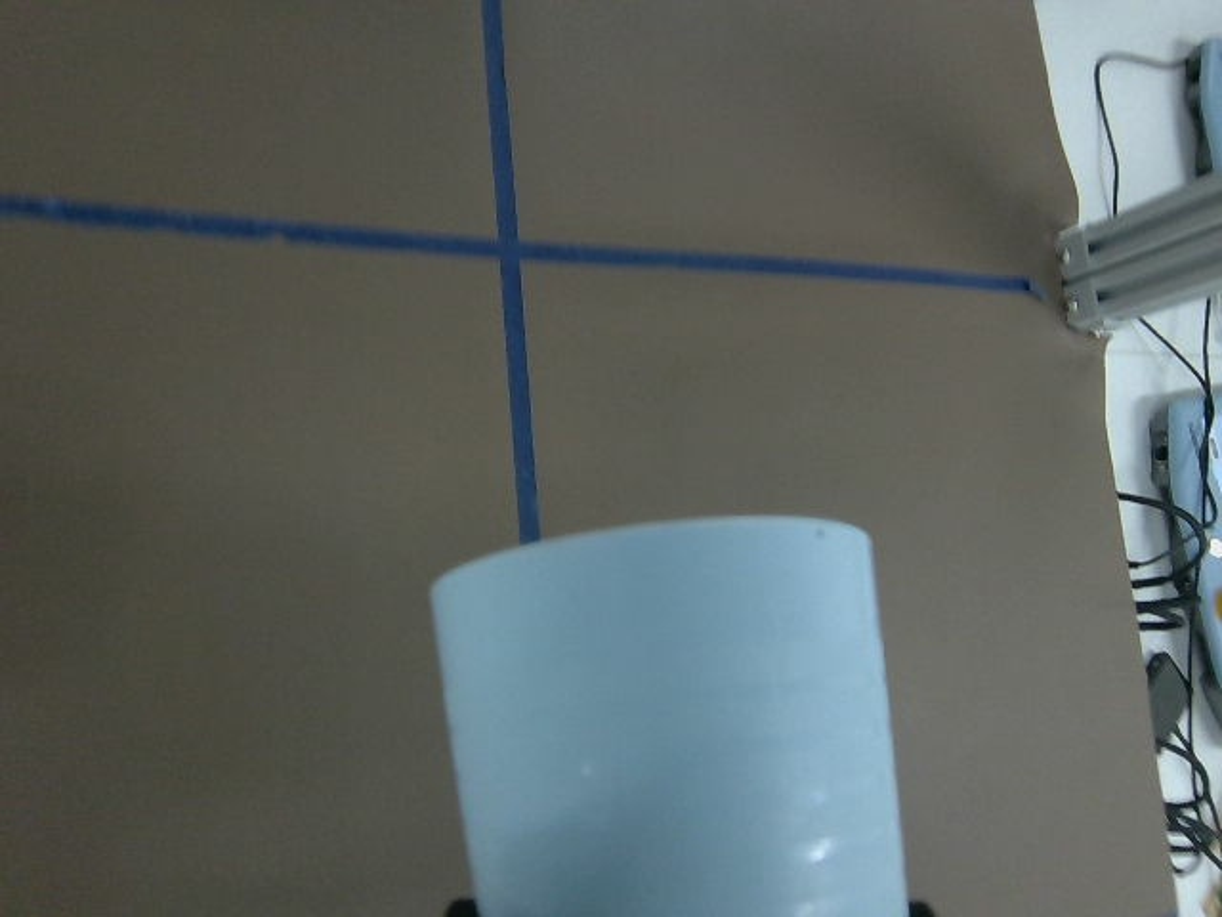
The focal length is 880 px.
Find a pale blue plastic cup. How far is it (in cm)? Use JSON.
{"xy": [669, 686], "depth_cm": 11.6}
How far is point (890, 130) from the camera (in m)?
0.534
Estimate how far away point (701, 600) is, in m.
0.117
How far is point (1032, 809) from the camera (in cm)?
49.6
